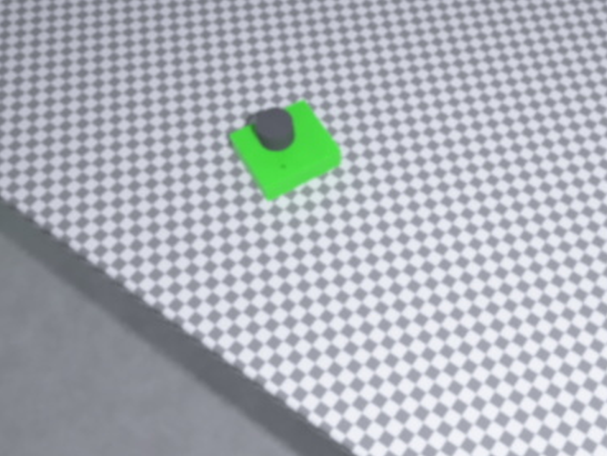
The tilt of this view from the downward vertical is 29°.
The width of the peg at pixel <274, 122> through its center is 3.0 cm.
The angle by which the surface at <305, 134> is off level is 0°.
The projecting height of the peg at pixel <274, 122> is 1.8 cm.
